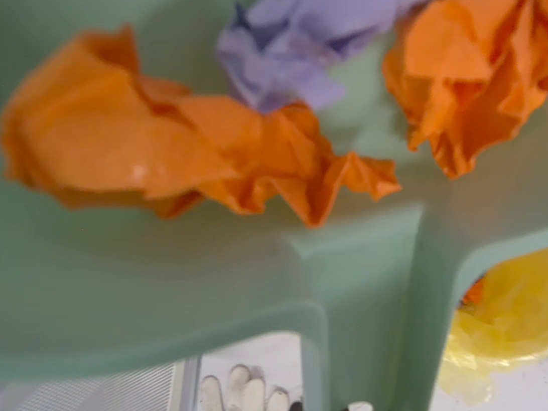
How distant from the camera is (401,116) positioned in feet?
0.245

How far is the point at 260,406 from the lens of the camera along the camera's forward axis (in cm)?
43.7

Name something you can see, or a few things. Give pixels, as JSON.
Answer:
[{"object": "mint-green dustpan", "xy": [4, 273]}, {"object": "paper scraps", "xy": [108, 141]}]

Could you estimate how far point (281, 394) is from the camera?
43.1cm

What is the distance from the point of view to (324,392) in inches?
2.55

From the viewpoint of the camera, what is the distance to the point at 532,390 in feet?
1.007

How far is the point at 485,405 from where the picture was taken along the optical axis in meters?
0.325

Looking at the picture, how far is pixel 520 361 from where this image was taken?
0.122 meters

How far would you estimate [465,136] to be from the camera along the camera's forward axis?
0.071m
